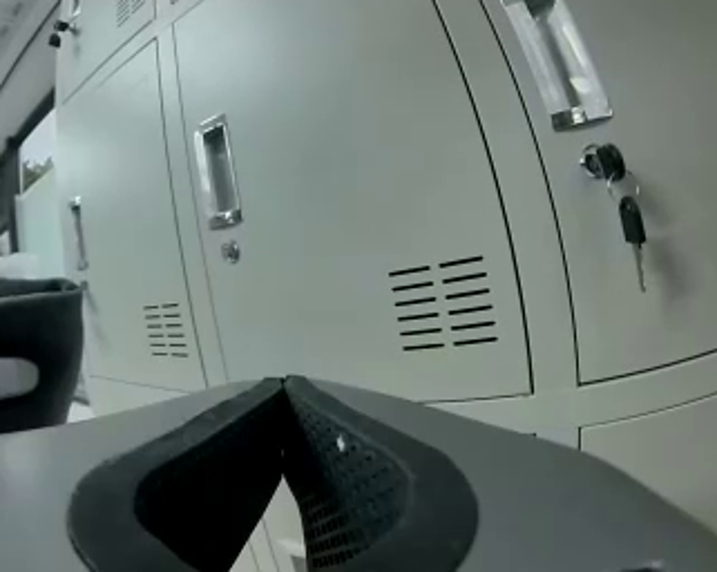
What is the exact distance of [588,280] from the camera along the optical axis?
8.22 inches

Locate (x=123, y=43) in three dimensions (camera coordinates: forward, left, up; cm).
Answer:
(29.5, 29.7, 31.1)

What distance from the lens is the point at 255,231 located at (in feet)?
0.910

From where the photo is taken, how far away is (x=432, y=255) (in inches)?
9.33

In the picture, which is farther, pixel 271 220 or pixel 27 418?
pixel 271 220

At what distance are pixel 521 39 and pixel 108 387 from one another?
23.63 inches

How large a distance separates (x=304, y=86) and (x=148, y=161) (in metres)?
0.206

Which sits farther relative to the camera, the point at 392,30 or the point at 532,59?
the point at 392,30

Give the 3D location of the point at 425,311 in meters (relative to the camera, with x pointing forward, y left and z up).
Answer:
(0.246, -0.047, -0.018)

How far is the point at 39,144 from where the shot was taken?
173.7cm

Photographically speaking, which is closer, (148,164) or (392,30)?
(392,30)

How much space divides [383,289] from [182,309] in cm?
21.2

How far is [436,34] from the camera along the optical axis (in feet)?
0.666

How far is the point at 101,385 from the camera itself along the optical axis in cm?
40.6

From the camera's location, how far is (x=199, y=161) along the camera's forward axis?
0.931 feet

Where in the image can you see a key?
[633,226]

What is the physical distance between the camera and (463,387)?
0.809 feet

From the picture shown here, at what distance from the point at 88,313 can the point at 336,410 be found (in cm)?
48.0
